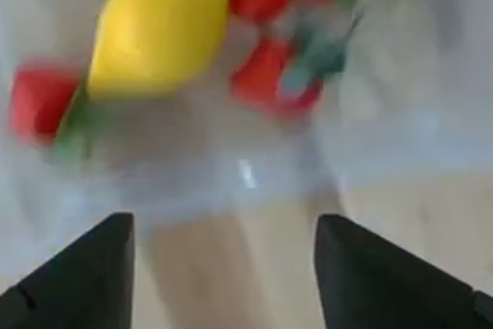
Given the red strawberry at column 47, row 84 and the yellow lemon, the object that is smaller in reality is the red strawberry.
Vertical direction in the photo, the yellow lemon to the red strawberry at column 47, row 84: down.
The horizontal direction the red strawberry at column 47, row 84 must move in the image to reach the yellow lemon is right.
